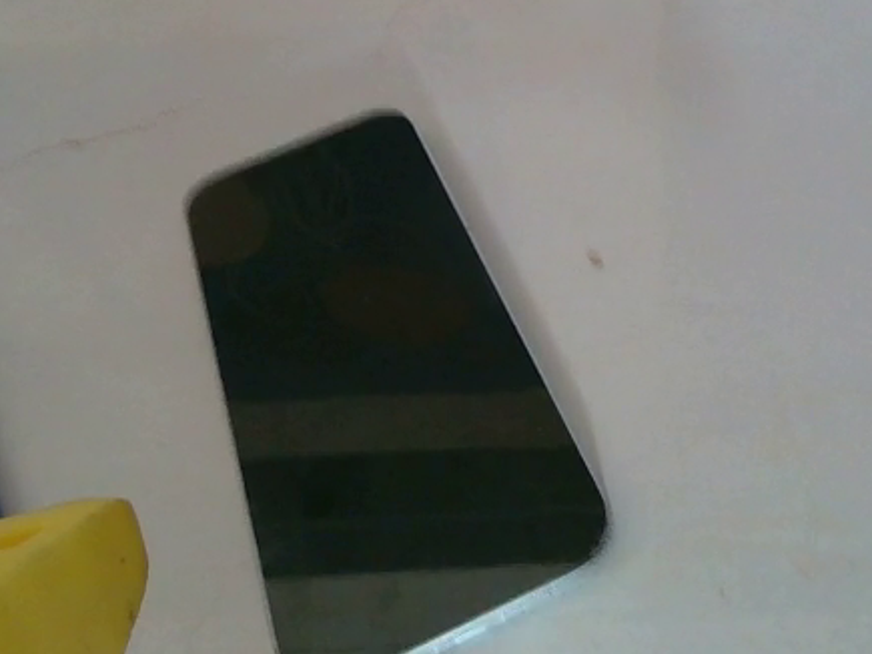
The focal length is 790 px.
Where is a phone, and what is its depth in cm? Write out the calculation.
Location: (425, 496)
Opposite edges: (238, 454), (516, 329)
Apparent size = √((516 - 238)² + (454 - 329)²) = 305 px
True size ≈ 6.8 cm
Distance = focal length · true size / apparent size = 790 · 6.8 / 305 = 17.6 cm
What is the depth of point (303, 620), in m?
0.15
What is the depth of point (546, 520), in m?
0.15
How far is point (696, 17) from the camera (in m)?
0.26
